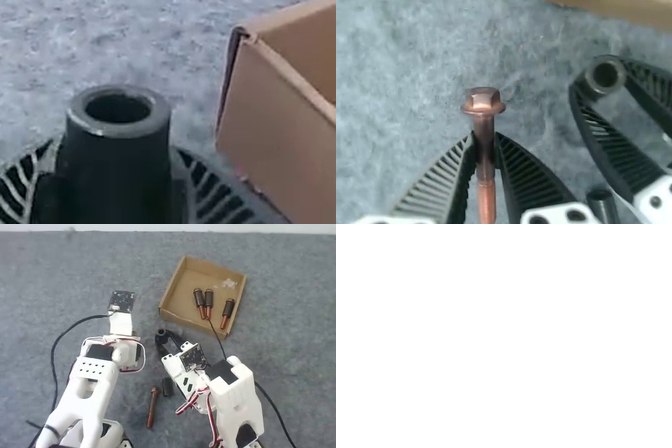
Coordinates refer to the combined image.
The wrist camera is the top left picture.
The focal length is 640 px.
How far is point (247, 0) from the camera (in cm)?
27.6
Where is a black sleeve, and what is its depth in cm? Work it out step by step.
Pixel: (117, 184)
Edges: (60, 192), (171, 192)
Apparent span = 171 - 60 = 111 px
Actual span: about 1.9 cm
Distance from the camera = focal length * actual span / apparent span = 640 * 1.9 / 111 = 11.0 cm
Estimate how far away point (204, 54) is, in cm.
23.6
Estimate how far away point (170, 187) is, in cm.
11.1
